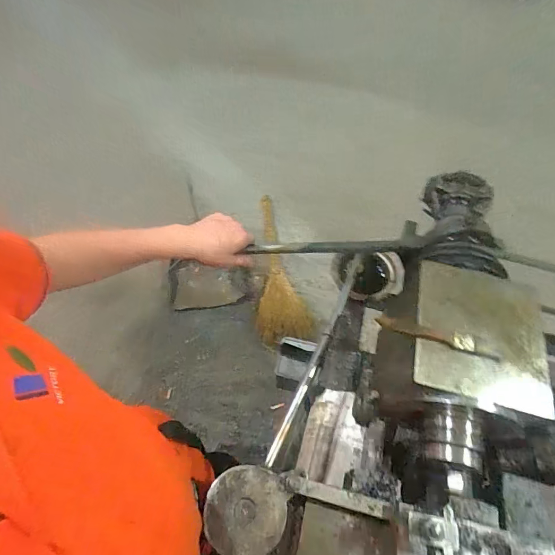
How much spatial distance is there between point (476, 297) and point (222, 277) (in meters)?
1.267

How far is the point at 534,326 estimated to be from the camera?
471 mm

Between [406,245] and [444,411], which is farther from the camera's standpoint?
[406,245]

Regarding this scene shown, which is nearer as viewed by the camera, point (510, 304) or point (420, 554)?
point (420, 554)

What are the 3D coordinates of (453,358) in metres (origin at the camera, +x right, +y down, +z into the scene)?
(0.207, 0.096, 0.444)

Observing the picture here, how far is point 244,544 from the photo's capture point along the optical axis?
17.52 inches

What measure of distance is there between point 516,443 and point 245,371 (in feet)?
3.249

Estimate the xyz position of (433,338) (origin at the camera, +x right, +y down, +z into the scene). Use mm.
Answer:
(187, 73, 453)

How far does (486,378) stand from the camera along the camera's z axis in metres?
0.435

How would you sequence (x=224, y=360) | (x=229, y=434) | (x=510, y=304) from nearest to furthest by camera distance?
(x=510, y=304)
(x=229, y=434)
(x=224, y=360)

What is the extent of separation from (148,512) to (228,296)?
1326mm

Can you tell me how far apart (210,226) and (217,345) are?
1.047 metres

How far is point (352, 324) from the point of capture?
0.794 meters

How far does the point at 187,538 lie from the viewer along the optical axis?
14.55 inches

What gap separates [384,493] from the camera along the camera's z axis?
507mm

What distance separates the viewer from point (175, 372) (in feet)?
4.765

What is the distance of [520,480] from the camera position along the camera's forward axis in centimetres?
90.5

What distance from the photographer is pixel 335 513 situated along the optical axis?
1.564 ft

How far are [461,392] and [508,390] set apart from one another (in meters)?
0.053

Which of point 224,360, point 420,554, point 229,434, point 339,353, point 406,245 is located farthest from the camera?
point 224,360

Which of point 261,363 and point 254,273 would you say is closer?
point 261,363

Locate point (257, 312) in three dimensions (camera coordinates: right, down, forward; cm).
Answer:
(-8.4, 14.7, 159.3)

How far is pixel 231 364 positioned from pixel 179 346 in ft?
0.712
